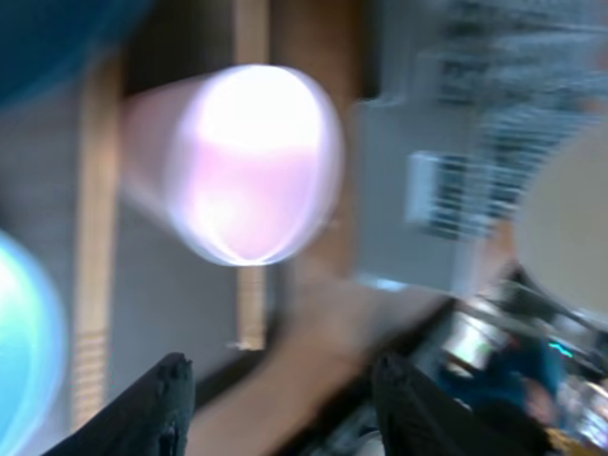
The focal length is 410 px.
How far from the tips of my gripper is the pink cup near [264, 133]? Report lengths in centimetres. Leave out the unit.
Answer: 10
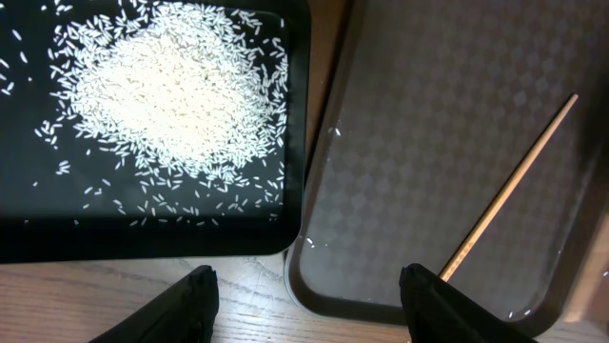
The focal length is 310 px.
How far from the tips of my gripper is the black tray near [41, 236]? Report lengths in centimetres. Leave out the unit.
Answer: 23
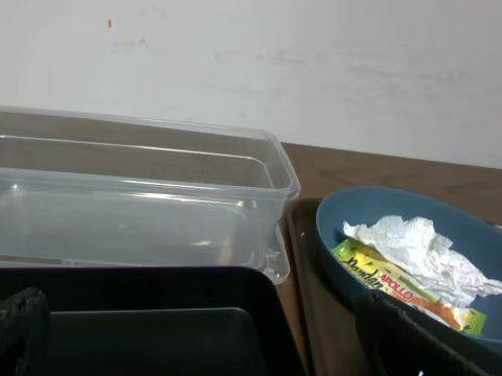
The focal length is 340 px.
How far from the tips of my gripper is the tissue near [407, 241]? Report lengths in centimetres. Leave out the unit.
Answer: 33
